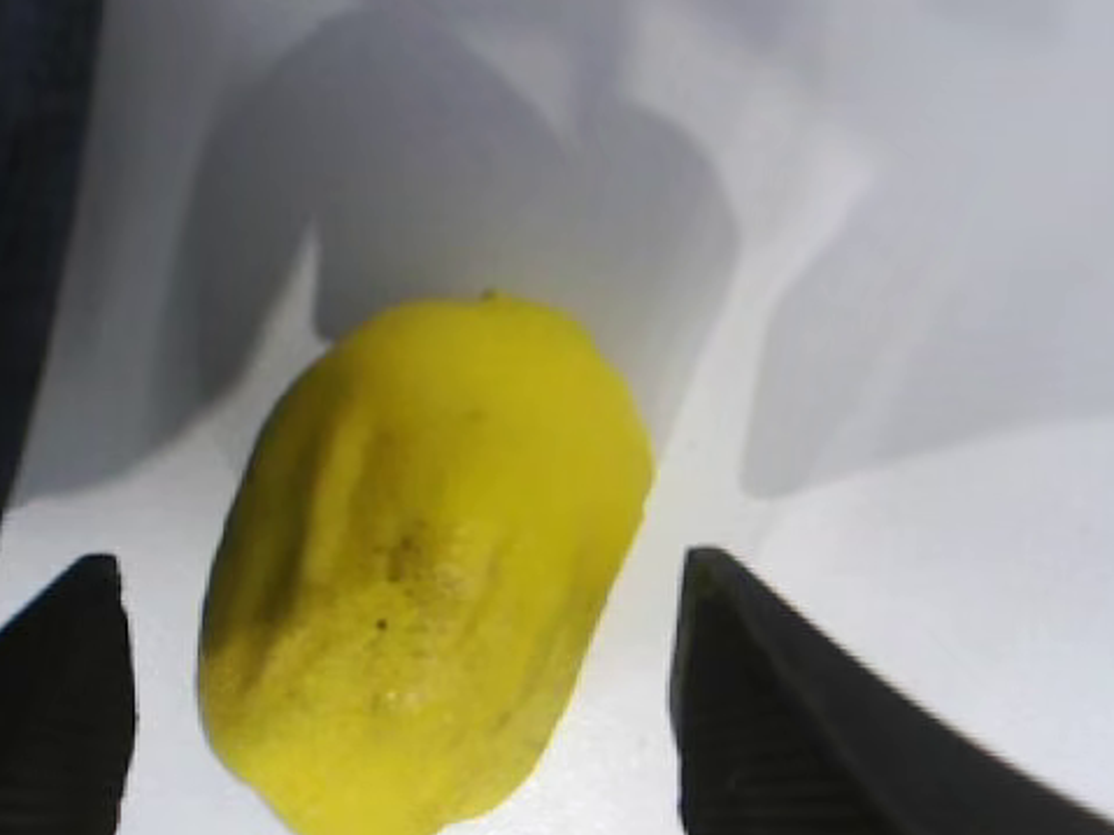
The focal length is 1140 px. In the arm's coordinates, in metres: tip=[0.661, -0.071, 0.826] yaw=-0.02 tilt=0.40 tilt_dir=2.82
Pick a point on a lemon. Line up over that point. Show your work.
Lemon: at (422, 605)
Going straight down, the gripper lands at: (394, 629)
Error right in the picture: about 0.005 m
Error up in the picture: about 0.005 m
Picture right, in the arm's axes = (cos(yaw), sin(yaw)) = (cos(-0.02), sin(-0.02)) = (1.000, -0.020)
Picture up, in the arm's axes = (-sin(yaw), cos(yaw)) = (0.020, 1.000)
Move = error right * picture right + error up * picture up = 0.005 * (1.000, -0.020) + 0.005 * (0.020, 1.000) = (0.005, 0.005) m
New position = tip + move = (0.661, -0.071) + (0.005, 0.005) = (0.666, -0.066) m
Distance to move = sqrt(0.005^2 + 0.005^2) = 0.007 m
Lined up before moving (within 0.02 m)? 0.007 < 0.02, so yes
